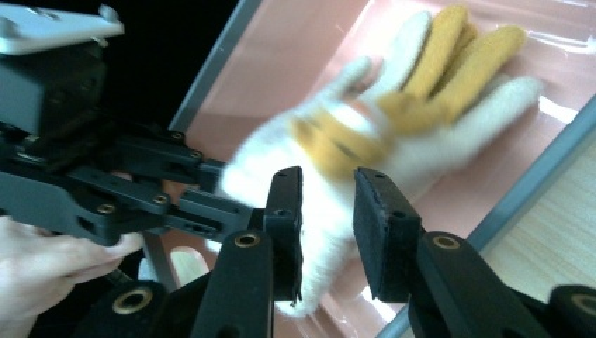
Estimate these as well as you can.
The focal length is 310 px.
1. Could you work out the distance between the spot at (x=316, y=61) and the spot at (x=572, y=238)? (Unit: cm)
The direct distance between the spot at (x=316, y=61) and the spot at (x=572, y=238) works out to 19.7 cm.
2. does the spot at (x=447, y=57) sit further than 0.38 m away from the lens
no
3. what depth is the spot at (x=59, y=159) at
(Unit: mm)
The spot at (x=59, y=159) lies at roughly 144 mm from the camera.
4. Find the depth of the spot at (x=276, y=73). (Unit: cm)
From the viewpoint of this photo, the spot at (x=276, y=73) is 23.6 cm away.
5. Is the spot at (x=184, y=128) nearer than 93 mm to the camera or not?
no
